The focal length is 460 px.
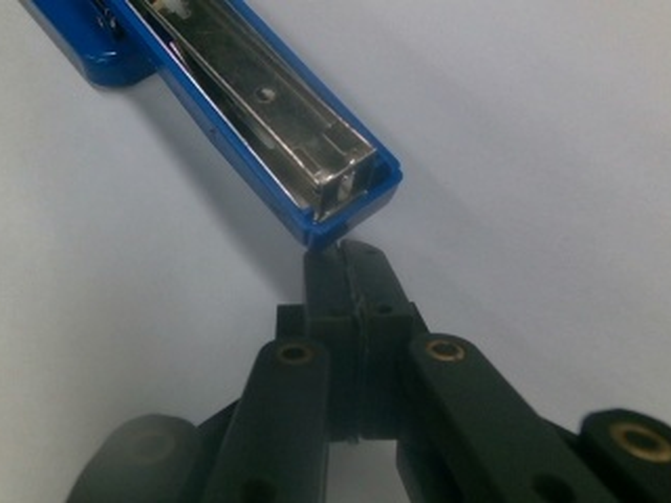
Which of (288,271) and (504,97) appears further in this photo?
(504,97)

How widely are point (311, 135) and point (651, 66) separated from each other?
5.07 inches

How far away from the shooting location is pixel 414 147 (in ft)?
0.44

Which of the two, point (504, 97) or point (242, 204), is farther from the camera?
point (504, 97)

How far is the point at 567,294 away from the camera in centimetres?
12.3

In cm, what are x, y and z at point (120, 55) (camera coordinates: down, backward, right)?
(-5.5, -12.3, -6.0)

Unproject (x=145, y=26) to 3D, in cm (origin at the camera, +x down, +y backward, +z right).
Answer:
(-5.2, -10.0, -4.3)

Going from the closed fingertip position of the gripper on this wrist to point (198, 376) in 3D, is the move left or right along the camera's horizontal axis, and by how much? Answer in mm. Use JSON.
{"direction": "left", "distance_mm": 32}

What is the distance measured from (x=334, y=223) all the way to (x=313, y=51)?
3.11 inches

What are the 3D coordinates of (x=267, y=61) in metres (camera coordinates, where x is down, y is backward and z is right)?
(-0.040, -0.095, -0.014)

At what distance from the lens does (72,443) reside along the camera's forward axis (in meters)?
0.10

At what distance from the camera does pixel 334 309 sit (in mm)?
79

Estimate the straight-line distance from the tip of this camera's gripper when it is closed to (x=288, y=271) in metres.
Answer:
0.01

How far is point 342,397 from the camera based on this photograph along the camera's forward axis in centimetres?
7.8

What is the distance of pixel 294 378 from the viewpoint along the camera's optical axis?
0.07m

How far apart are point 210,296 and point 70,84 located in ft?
0.26

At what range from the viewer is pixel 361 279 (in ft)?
0.29

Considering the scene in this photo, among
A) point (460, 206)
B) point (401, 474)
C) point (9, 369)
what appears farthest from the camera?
point (460, 206)

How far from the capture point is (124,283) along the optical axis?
11.1 centimetres

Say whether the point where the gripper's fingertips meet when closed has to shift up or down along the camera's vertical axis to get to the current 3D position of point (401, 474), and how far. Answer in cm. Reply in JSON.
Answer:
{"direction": "down", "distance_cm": 2.9}

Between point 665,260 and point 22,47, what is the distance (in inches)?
7.73

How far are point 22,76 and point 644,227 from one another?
0.18m

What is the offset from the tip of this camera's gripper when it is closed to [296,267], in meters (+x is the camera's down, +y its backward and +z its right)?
(-0.004, -0.005, -0.010)

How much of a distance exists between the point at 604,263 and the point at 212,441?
0.11 metres

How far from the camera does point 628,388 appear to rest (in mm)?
117

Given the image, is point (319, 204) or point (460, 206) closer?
point (319, 204)

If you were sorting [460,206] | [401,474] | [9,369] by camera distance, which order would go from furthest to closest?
[460,206]
[9,369]
[401,474]
